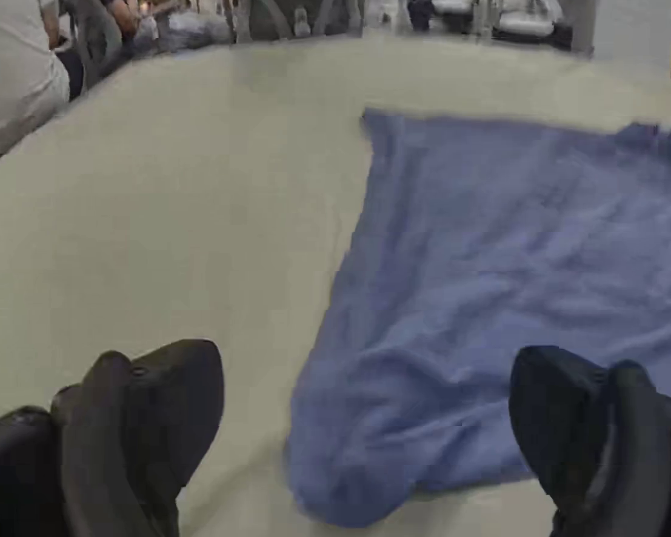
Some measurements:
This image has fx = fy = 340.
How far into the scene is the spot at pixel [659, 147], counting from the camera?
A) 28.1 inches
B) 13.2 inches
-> B) 13.2 inches
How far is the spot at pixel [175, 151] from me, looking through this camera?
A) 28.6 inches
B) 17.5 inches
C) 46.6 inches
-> B) 17.5 inches
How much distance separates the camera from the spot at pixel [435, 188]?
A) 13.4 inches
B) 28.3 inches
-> A) 13.4 inches
